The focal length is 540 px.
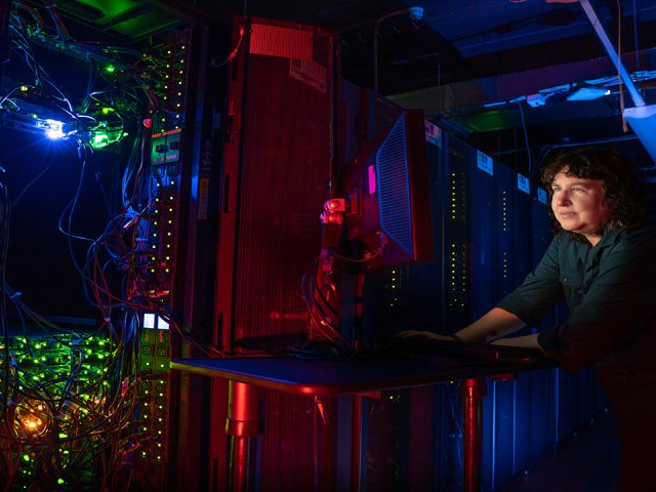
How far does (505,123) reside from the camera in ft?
14.0

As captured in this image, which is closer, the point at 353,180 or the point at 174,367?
the point at 174,367

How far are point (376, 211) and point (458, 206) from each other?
1341 mm

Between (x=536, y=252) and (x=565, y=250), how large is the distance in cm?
215

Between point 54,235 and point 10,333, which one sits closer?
point 10,333

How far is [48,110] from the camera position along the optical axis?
2.07 metres

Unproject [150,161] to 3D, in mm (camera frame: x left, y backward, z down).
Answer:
(629, -1942, -299)

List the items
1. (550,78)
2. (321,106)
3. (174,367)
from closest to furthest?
1. (174,367)
2. (321,106)
3. (550,78)

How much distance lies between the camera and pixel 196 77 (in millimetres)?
1834

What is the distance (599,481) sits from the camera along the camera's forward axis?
359 centimetres

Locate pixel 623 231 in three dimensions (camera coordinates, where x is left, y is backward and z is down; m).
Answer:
(-0.89, -1.62, -0.04)

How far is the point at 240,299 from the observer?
5.70 feet

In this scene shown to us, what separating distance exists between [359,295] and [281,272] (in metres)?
0.37

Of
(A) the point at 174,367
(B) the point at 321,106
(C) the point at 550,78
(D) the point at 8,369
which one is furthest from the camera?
(C) the point at 550,78

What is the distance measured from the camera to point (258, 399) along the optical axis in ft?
4.27

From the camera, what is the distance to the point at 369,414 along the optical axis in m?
2.17

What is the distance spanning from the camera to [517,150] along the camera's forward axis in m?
4.54

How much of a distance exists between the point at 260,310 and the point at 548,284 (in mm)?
1057

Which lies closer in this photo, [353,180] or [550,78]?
[353,180]

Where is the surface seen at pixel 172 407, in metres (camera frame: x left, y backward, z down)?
(0.48, -1.69, 0.50)

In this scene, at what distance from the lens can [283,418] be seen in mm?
1822

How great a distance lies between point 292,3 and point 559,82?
1.78m

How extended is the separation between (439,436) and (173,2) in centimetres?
210
